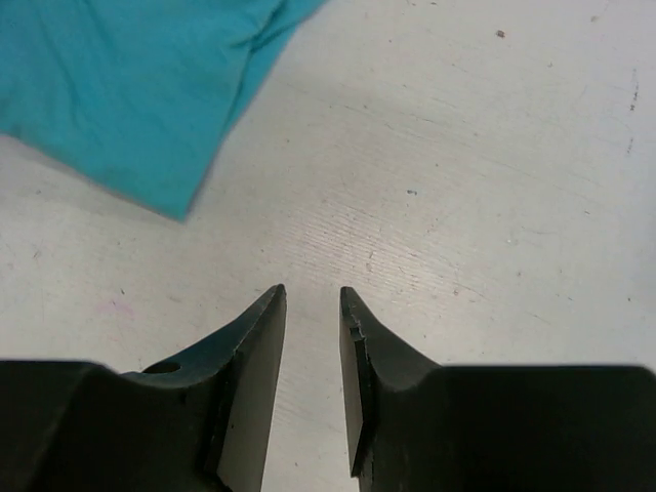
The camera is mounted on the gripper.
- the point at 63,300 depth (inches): 11
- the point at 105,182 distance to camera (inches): 11
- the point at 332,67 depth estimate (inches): 12
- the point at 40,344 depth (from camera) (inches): 11
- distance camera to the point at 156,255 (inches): 11
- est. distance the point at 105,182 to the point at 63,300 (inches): 3
